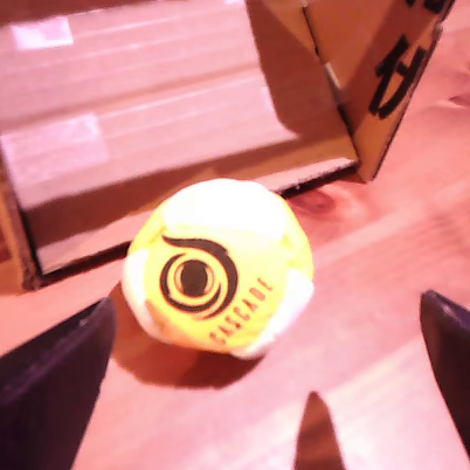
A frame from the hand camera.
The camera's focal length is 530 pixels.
need width of the footbag at <215, 268>
A rough figure will do.

54 mm

